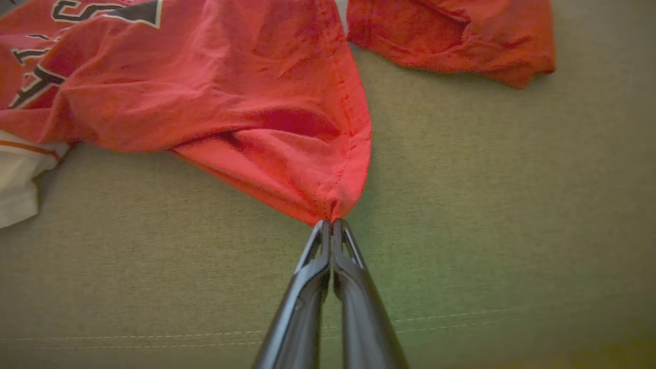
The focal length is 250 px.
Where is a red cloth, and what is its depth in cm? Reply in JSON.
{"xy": [486, 37], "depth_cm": 15.4}
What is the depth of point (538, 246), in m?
0.148
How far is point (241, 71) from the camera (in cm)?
16.7
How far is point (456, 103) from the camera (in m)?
0.177
